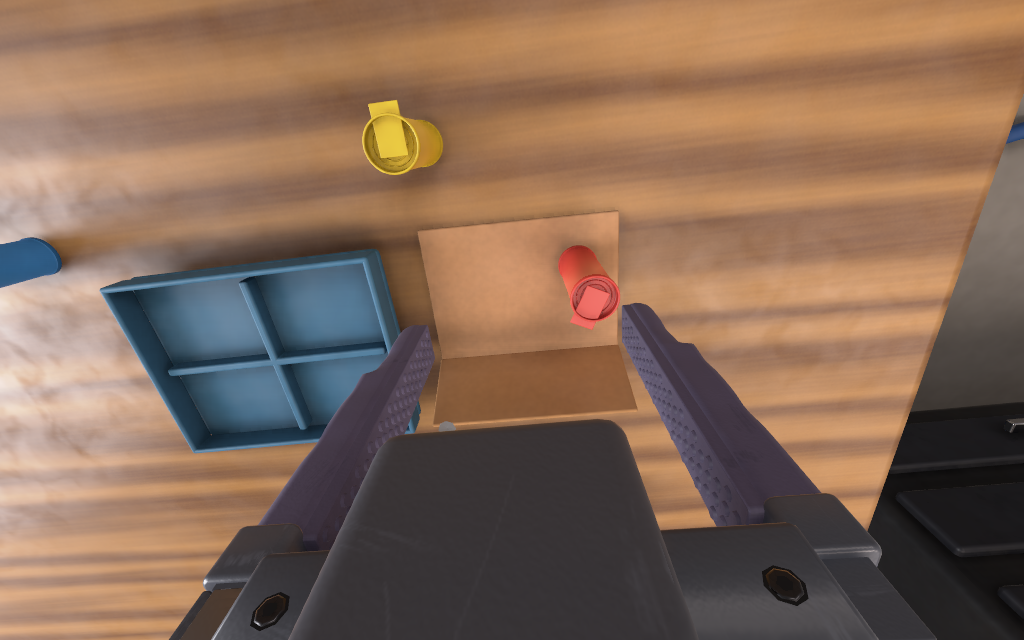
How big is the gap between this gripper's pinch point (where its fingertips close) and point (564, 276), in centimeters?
9.6

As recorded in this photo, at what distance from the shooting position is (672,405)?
10.9 centimetres

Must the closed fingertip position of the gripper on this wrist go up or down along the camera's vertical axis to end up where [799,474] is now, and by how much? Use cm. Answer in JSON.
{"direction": "down", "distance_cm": 2.4}

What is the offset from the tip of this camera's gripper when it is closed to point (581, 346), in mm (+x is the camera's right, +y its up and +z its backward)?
(49, -16, -143)

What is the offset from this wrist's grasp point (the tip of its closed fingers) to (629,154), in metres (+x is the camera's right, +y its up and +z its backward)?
(0.071, 0.113, -0.088)

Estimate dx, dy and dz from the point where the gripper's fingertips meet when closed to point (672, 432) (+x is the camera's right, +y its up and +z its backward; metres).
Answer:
(0.039, -0.026, 0.059)

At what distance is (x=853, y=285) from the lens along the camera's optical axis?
0.292m

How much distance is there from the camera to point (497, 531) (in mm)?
36

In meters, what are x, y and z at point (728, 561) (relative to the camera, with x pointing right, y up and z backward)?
(0.029, -0.032, -0.053)

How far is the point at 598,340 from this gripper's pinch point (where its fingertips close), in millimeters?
154

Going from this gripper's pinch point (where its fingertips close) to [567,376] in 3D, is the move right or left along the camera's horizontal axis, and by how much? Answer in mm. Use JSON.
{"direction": "right", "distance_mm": 33}

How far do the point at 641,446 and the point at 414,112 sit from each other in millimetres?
320

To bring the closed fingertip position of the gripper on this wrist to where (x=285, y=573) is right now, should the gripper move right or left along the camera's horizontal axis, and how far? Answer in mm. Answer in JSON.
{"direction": "left", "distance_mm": 39}

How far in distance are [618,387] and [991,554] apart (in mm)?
1023

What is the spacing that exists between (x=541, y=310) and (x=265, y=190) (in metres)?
0.207

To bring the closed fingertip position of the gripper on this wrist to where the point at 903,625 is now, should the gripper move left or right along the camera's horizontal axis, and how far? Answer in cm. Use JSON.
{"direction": "right", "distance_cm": 4.7}

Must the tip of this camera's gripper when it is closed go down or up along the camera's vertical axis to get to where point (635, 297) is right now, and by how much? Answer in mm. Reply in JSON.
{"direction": "up", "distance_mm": 22}

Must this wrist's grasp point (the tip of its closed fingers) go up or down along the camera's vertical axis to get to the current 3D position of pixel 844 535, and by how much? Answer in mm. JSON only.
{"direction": "down", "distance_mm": 29}

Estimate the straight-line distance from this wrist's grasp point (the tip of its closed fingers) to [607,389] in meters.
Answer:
0.122

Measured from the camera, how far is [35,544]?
0.415m
